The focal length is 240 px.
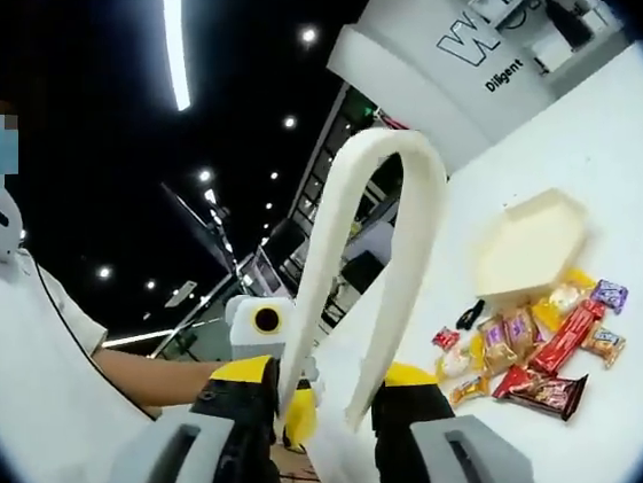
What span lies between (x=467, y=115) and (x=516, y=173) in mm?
2069

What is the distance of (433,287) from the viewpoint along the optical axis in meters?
0.443

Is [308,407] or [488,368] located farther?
[488,368]

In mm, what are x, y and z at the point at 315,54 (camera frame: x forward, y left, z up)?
(2656, 71, 2629)

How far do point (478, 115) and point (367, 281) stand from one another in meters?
2.285

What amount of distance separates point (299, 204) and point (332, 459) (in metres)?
5.727

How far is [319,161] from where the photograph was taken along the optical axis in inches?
188.24

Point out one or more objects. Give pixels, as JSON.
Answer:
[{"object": "cream hexagonal container", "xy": [528, 239]}, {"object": "white table", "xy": [626, 160]}]

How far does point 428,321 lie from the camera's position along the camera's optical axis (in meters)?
0.364

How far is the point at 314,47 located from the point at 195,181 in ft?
8.492

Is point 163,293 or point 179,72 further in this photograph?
point 163,293

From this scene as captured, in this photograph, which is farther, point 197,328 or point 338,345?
point 197,328

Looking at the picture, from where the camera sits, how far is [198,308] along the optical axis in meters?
4.603

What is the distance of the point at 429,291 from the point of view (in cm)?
44.2

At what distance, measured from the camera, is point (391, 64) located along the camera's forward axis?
6.493 ft

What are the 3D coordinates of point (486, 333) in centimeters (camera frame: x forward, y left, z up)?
(21.2, -18.7, -10.1)

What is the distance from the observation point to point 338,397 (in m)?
0.368

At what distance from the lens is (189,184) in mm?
3155
